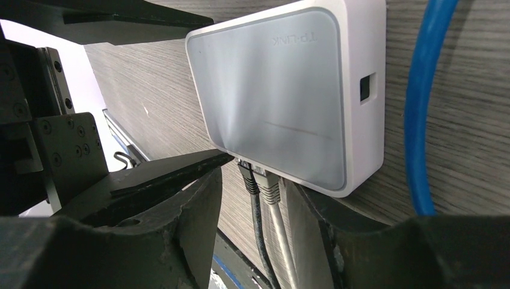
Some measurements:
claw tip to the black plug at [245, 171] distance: 1.1 centimetres
